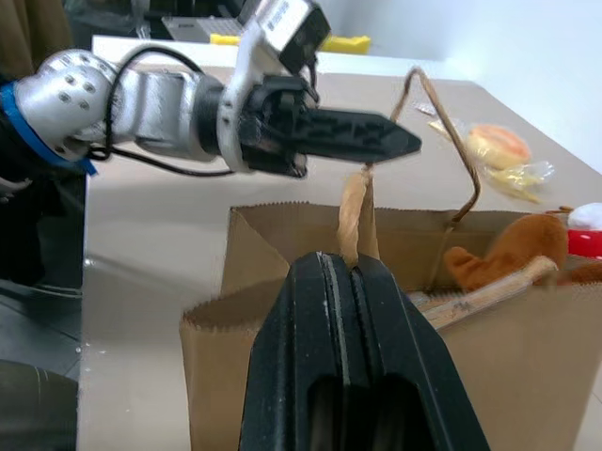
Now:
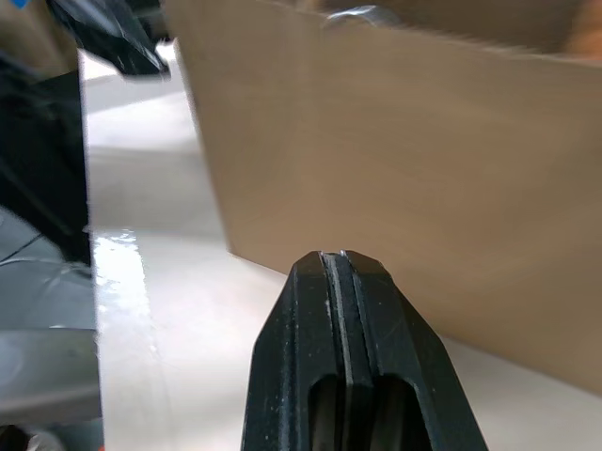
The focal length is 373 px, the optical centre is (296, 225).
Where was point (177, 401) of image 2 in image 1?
out of view
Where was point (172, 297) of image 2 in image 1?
[144, 371]
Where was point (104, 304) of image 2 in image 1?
[86, 368]
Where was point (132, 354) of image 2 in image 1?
[106, 416]
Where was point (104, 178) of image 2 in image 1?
[94, 248]
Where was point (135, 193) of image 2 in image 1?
[121, 269]
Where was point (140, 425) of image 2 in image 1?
out of view
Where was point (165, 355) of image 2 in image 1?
[134, 420]
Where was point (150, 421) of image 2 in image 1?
out of view
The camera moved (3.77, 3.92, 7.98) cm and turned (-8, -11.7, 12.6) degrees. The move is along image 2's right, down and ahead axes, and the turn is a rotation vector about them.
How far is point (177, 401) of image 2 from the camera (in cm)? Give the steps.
Match in image 1: out of view, so can't triangulate
Estimated depth: about 16.6 cm
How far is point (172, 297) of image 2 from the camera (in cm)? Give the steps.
Match in image 1: (144, 371)
Lens distortion: small
With the camera's turn undone = (144, 371) rotated by (8, 11.7, -12.6) degrees = (257, 327)
Parallax in x = 257 - 172 = 85 px
Pixels from centre = 257 - 296 = -39 px
Depth = (focal length * move right - pixels from centre * move ahead) / parallax = (373 * 3.77 - (-39) * 7.98) / 85 = (1406.21 - (-311.22)) / 85 = 1717.43 / 85 = 20.2 cm
